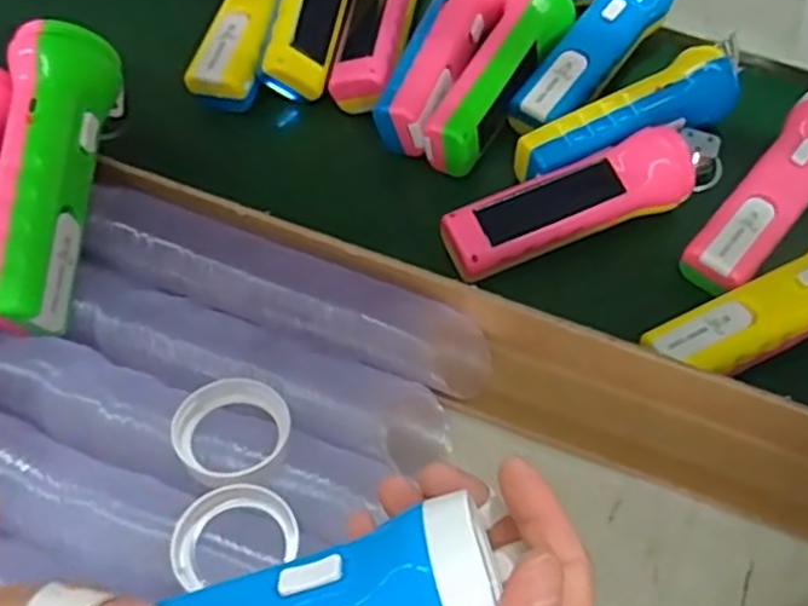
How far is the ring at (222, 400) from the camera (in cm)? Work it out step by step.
Edge pixels: (169, 430), (291, 430)
True size ≈ 5.9 cm
Apparent size = 291 − 169 = 122 px
Focal length ≈ 760 px
Depth = focal length × true size / apparent size = 760 × 5.9 / 122 = 36.8 cm
